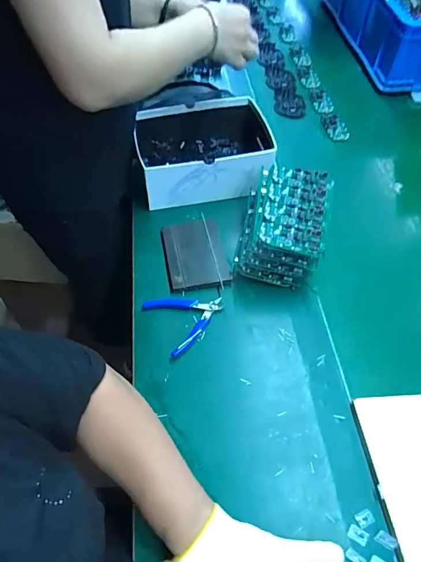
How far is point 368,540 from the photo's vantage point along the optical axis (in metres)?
0.408

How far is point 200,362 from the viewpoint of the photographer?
553mm

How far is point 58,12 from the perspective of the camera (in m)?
0.452

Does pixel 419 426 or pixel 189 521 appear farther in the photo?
pixel 419 426

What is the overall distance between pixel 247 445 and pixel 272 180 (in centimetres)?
43.5

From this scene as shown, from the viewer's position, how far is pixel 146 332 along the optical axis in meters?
0.584

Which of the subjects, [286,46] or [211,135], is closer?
[211,135]

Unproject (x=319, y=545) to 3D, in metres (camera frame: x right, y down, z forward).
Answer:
(0.119, 0.286, 0.383)

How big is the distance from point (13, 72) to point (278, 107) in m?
0.629

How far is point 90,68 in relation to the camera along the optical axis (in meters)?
0.503

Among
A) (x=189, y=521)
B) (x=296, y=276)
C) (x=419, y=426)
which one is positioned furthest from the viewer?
(x=296, y=276)

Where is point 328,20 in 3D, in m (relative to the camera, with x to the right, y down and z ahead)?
(0.322, -0.719, 1.297)

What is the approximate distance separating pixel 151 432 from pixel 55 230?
1.591ft

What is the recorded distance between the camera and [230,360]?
0.556 meters

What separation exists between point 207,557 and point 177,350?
0.269m

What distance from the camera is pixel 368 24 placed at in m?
1.217

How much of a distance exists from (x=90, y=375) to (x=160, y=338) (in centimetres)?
20.1

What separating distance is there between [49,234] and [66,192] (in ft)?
0.280

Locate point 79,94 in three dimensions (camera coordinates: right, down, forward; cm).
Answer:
(-16.9, -22.9, 52.3)

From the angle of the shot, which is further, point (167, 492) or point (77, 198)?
point (77, 198)

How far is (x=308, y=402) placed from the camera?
524 millimetres

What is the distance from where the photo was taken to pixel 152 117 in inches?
32.73

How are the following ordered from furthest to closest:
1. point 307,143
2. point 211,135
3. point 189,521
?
point 307,143, point 211,135, point 189,521
